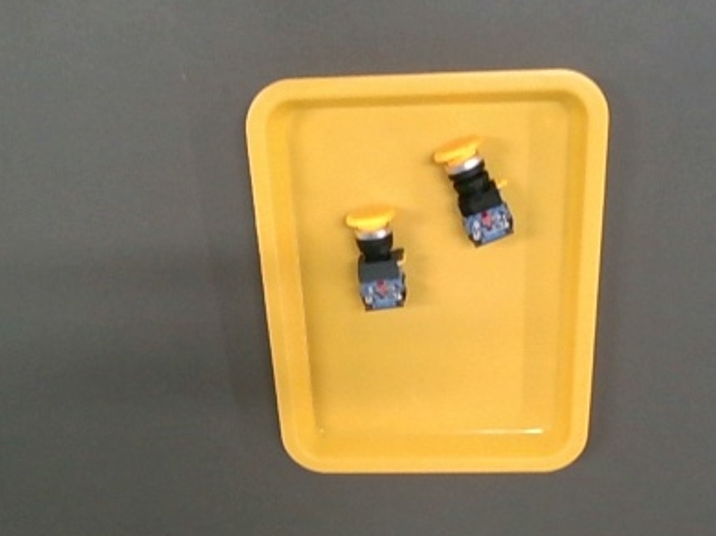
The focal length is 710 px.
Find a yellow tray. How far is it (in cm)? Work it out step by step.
Pixel: (467, 379)
Edges: (426, 76), (426, 470)
Span in pixels = 470 − 76 = 394 px
Physical span ≈ 33.3 cm
Depth = focal length × physical span ÷ span in pixels = 710 × 33.3 ÷ 394 = 60.0 cm
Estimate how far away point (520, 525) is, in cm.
68.1
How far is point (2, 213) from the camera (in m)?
0.596
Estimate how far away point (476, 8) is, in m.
0.515
